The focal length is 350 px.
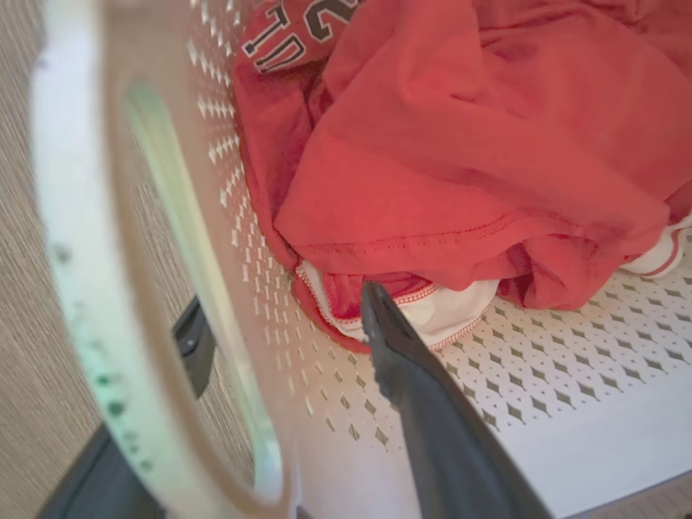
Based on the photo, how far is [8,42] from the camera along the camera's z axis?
0.496 feet

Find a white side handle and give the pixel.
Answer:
(73, 217)

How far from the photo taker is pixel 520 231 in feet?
0.551

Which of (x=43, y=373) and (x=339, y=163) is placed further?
(x=43, y=373)

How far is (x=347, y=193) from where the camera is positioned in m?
0.162

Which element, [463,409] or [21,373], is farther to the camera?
[21,373]

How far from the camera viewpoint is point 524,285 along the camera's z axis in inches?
8.17

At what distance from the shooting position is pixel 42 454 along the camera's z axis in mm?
237

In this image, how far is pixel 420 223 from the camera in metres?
0.163

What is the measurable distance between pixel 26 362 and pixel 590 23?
371mm

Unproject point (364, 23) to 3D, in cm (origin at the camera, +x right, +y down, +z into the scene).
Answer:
(0.7, -9.3, 13.7)

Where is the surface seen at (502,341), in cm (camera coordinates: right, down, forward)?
(8.2, 4.3, 20.0)

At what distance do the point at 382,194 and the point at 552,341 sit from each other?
122 millimetres

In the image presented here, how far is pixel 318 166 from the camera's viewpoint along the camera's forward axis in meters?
0.158

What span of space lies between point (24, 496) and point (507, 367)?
37.0cm

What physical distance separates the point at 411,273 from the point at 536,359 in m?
0.079

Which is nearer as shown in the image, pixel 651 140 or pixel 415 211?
pixel 415 211

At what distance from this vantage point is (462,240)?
0.534 ft
